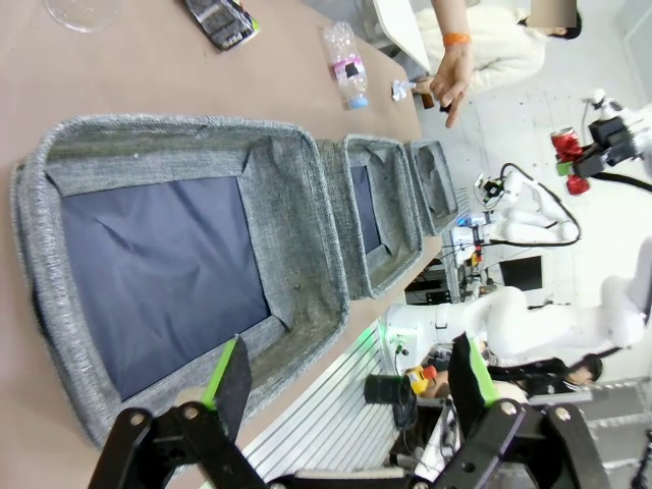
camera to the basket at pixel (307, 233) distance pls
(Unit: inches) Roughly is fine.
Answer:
16 inches
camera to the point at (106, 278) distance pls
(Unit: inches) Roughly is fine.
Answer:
10 inches
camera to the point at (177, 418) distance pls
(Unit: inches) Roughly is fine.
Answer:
4 inches
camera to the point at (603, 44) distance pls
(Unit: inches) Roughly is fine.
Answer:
94 inches
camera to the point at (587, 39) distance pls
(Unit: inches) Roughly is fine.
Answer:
96 inches
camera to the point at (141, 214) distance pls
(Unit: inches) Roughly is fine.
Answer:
11 inches
